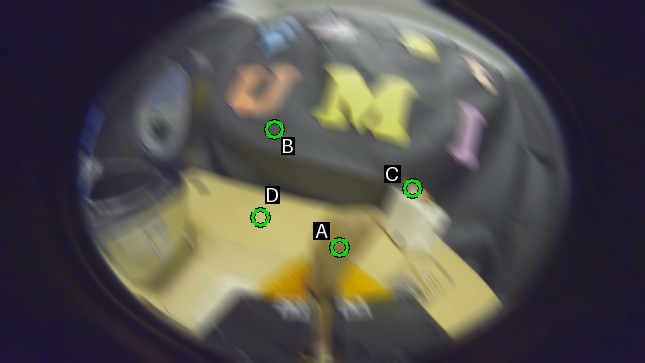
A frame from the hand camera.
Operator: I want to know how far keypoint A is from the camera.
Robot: 3.1 inches
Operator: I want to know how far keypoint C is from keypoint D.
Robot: 19.6 inches
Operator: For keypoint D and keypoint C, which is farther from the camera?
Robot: Keypoint C
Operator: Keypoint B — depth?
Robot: 25.2 inches
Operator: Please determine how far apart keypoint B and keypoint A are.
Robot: 26.0 inches
